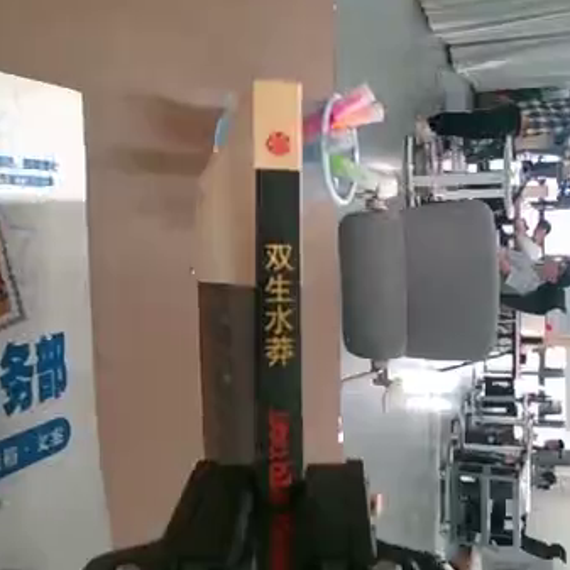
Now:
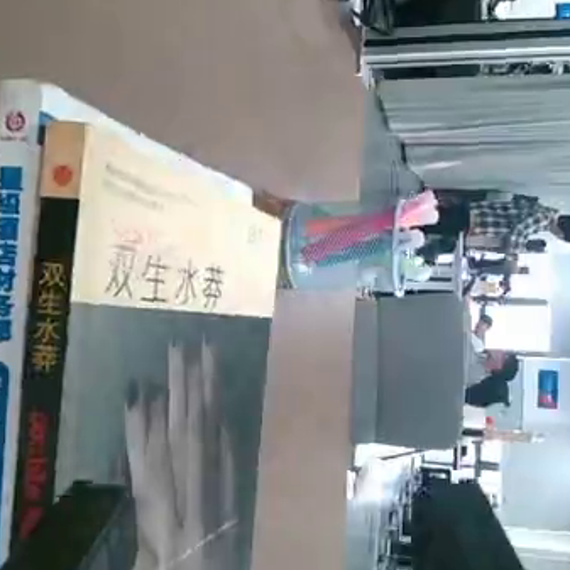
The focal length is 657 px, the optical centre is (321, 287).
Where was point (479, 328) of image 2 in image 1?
[537, 235]
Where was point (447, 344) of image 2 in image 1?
[473, 253]
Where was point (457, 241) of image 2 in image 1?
[505, 144]
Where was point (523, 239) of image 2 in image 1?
out of view
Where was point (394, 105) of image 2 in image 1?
[435, 4]
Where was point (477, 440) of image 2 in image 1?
[539, 348]
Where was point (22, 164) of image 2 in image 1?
out of view
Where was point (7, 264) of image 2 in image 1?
out of view
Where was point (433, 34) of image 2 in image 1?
out of view
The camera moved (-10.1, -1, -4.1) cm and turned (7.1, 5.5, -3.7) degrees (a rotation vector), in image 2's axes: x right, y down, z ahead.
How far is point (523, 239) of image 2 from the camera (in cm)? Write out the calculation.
In image 1: out of view, so can't triangulate
Depth by eye ≈ 526.5 cm
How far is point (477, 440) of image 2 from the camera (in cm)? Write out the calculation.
In image 1: (539, 348)
Lens distortion: small
With the camera's turn undone = (539, 348) rotated by (-7.1, -5.5, 3.7) degrees = (468, 441)
Parallax in x = 468 - 477 = -9 px, too small to triangulate
Depth by eye ≈ 576.7 cm
